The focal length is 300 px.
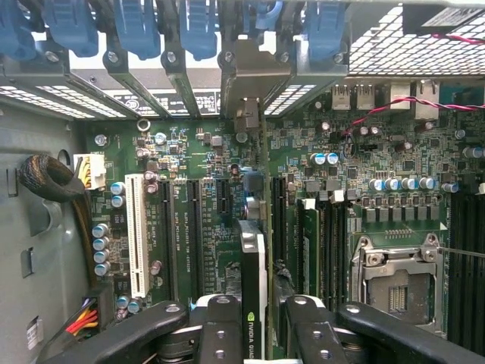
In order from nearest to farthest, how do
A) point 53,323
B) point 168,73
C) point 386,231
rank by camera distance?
point 168,73 < point 53,323 < point 386,231

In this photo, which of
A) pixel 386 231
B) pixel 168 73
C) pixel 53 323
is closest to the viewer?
pixel 168 73

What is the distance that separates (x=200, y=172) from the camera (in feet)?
0.715

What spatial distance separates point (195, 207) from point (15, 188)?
10.6 cm

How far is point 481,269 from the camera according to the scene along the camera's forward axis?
23.9 cm

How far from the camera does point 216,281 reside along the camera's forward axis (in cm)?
22.4

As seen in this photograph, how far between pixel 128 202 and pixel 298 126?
13.3 cm

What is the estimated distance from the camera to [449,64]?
168mm

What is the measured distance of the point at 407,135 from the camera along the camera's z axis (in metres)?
0.228

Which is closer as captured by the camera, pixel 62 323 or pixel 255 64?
pixel 255 64

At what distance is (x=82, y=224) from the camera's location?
20.6 centimetres

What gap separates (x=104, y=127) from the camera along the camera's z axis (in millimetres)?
210

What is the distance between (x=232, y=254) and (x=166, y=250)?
0.049 m

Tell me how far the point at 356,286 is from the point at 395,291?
3.3 centimetres

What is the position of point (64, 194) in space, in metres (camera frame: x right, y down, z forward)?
(-0.094, 0.005, 0.158)

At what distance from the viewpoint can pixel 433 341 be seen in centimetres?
8.0

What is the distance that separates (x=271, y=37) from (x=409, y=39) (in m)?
0.065

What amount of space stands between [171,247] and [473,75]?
235 mm

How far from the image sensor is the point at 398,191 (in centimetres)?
23.0

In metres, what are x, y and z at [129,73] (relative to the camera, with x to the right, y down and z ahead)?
(-0.041, -0.041, 0.108)

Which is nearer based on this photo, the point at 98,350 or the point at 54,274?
the point at 98,350

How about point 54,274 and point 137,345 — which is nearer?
point 137,345

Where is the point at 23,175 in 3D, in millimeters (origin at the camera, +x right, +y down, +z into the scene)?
(-110, -5, 148)
